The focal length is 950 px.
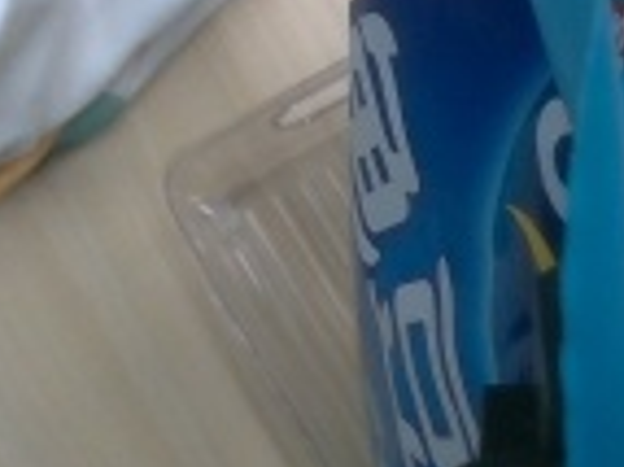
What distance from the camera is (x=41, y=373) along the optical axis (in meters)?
0.34

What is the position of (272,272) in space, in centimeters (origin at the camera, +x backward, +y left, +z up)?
(-34.0, 1.2, -1.4)

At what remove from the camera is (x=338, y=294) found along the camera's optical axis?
13.29 inches

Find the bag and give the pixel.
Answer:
(473,137)

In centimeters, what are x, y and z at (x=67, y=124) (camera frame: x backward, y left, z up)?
(-33.4, 7.6, 3.5)

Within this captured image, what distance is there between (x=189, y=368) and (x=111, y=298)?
3.5 centimetres

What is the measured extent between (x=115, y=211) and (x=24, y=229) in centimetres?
3.0

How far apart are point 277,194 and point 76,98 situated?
0.229 ft

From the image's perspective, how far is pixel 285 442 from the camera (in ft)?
1.11

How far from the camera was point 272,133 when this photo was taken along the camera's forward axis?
342 mm

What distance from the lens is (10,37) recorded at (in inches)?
11.36

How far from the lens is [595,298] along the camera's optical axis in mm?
70

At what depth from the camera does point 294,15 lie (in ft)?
1.13

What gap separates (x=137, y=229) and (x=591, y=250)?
11.26 inches

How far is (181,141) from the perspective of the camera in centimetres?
34.5
